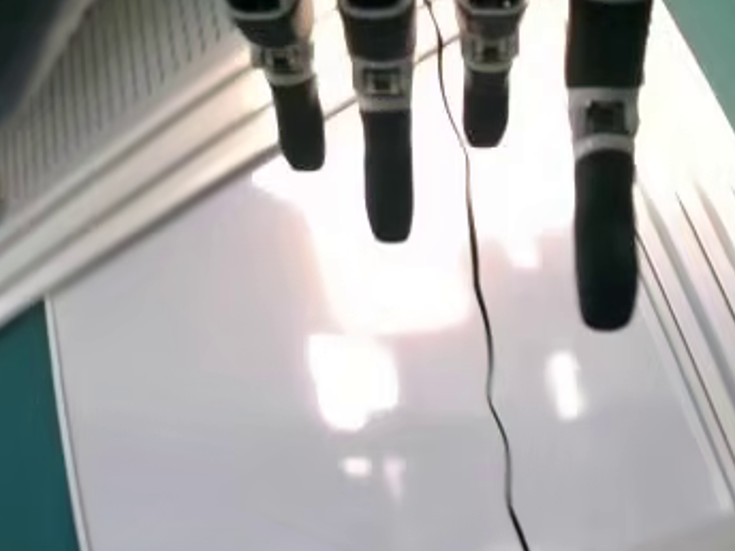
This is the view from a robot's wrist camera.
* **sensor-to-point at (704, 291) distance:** 0.583 meters
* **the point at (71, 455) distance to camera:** 0.944 meters
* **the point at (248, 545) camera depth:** 0.780 meters
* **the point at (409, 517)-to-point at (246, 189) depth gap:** 0.164 meters
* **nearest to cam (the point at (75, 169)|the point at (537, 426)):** the point at (537, 426)
